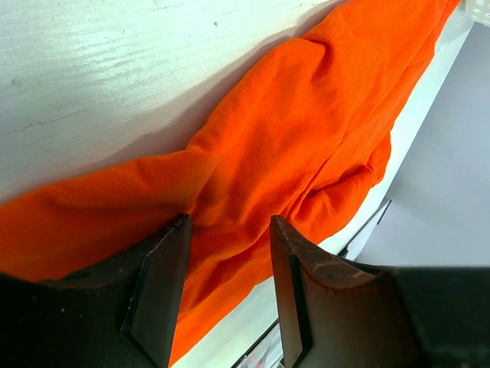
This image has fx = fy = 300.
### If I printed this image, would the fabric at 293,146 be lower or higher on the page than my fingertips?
higher

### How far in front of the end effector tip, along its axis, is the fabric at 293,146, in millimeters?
around 33 mm

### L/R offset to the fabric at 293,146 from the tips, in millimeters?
right: 33 mm

